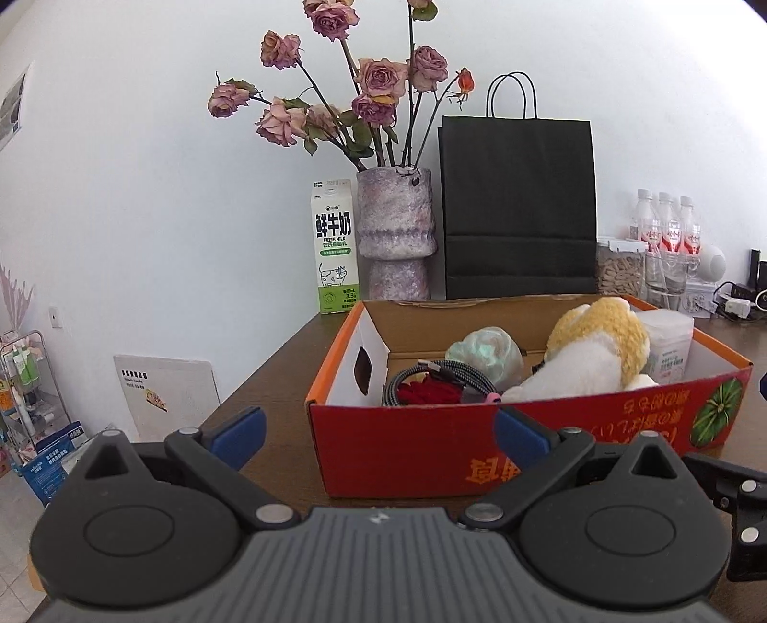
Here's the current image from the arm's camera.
**Which has the larger distance to the camera, the brown desk located at (283,364) or the black paper bag located at (517,201)?**
The black paper bag.

**Estimate the camera's range to the milk carton located at (334,247).**
59.3 cm.

**Please work out how wide the milk carton located at (334,247) is.**
6.9 cm.

**Give me the depth of the red cardboard box located at (447,447).**
18.1 cm.

**How long is the milk carton located at (334,247) please?**
23.3 cm.

